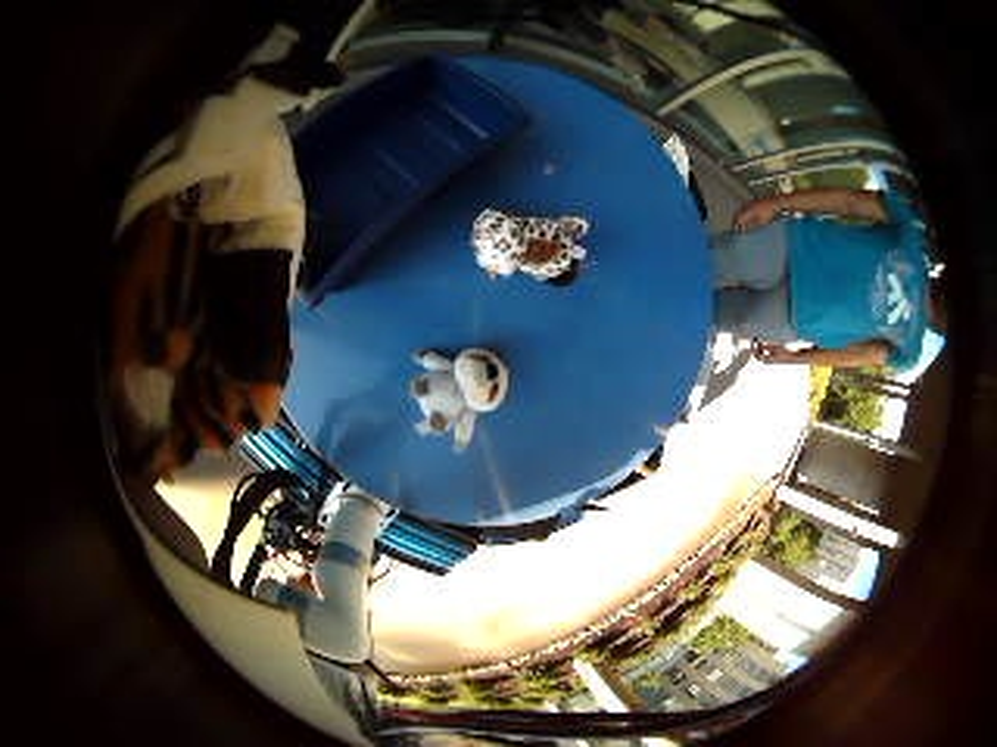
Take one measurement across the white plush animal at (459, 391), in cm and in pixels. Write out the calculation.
Real size ~ 13.5 cm
Edges: (459, 353), (459, 449)
Size in the image = 449 - 353 = 96 px
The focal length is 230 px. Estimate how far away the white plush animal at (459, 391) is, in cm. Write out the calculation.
Depth = focal length * real size / size in the image = 230 * 13.5 / 96 = 32.3 cm
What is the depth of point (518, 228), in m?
0.291
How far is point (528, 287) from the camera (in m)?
0.384
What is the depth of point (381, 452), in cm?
33.5
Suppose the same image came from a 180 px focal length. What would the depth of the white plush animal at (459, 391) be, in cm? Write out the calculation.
Depth = focal length * real size / size in the image = 180 * 13.5 / 96 = 25.3 cm
